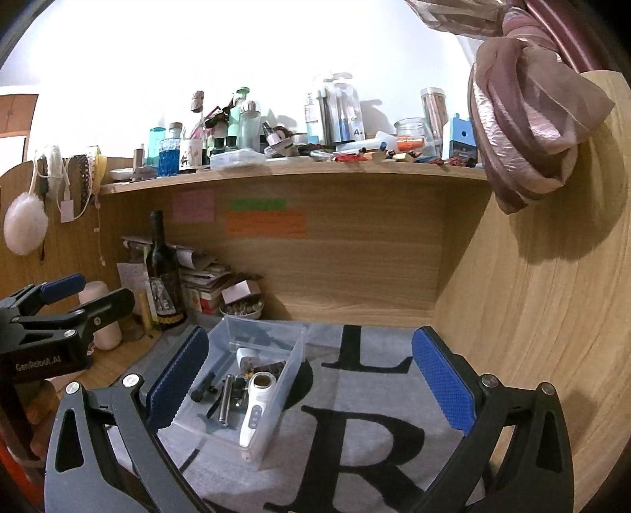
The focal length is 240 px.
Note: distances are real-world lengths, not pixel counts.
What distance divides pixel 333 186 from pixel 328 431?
462 mm

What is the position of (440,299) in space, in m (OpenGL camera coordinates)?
(0.295, -0.086, -0.488)

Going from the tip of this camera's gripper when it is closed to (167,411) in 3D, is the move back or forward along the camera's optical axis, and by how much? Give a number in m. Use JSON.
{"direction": "back", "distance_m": 0.067}

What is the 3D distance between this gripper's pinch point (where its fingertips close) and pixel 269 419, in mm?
210

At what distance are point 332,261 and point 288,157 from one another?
29.6cm

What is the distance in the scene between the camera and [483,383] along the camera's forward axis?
0.059 metres

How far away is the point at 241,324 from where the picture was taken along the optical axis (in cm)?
44.0

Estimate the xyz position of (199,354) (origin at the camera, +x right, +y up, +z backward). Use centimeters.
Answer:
(-4.8, -4.1, -9.2)

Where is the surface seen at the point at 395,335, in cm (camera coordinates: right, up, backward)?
(18.3, -15.8, -48.1)

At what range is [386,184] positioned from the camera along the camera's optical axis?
48.7 cm

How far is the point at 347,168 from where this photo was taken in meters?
0.292

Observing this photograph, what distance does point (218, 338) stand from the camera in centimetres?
41.5

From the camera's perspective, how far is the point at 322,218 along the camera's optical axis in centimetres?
53.5

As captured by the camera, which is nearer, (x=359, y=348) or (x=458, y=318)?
(x=458, y=318)

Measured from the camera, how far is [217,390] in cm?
33.8

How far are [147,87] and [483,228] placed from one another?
3.315ft

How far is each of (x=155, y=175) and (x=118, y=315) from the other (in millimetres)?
410

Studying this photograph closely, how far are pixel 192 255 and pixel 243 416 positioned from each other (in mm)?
350

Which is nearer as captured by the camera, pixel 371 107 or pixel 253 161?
pixel 253 161

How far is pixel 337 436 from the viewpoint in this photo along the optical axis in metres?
0.269

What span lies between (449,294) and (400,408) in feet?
0.818

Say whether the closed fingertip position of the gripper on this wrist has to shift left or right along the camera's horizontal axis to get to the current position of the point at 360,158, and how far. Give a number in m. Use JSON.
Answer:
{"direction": "right", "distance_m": 0.065}

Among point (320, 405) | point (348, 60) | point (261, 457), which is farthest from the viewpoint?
point (348, 60)

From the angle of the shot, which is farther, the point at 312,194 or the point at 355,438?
the point at 312,194

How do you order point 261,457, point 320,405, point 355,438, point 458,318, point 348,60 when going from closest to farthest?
point 261,457 < point 355,438 < point 320,405 < point 458,318 < point 348,60

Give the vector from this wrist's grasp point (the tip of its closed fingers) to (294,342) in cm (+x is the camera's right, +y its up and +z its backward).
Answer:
(-2.8, -11.2, -29.9)

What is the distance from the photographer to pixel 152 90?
1.732 ft
